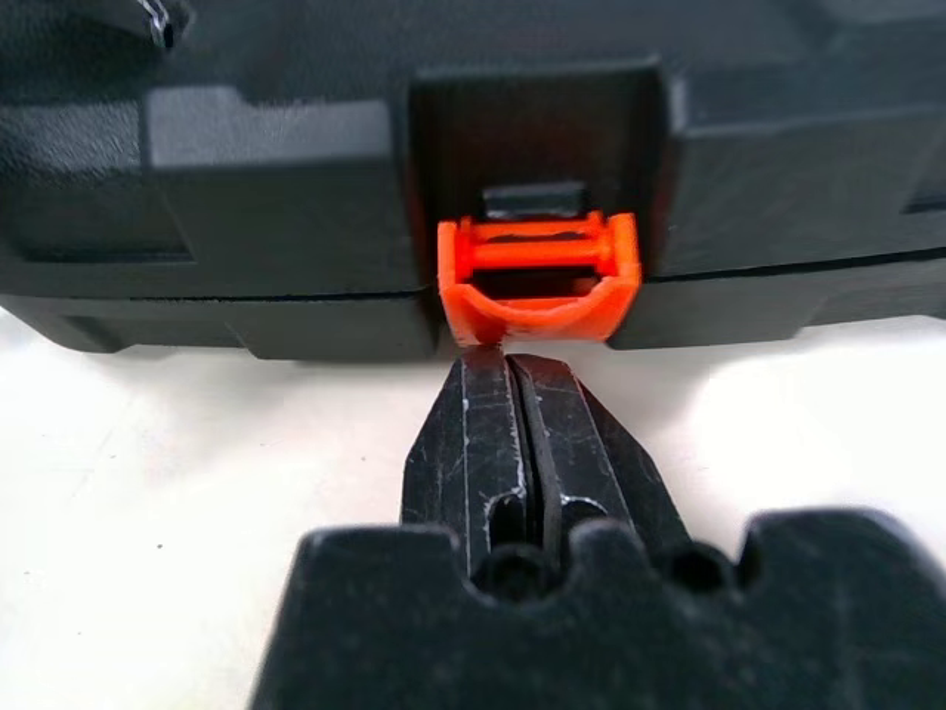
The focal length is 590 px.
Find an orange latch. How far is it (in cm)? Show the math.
Location: (518, 280)
Endpoints: (439, 283), (640, 274)
Size in pixels = √((640 - 439)² + (283 - 274)²) = 201 px
Physical size ≈ 2.9 cm
Depth = focal length · physical size / size in pixels = 590 · 2.9 / 201 = 8.5 cm
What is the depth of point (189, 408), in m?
0.119
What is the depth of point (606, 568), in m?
0.058
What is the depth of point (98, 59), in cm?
8.4
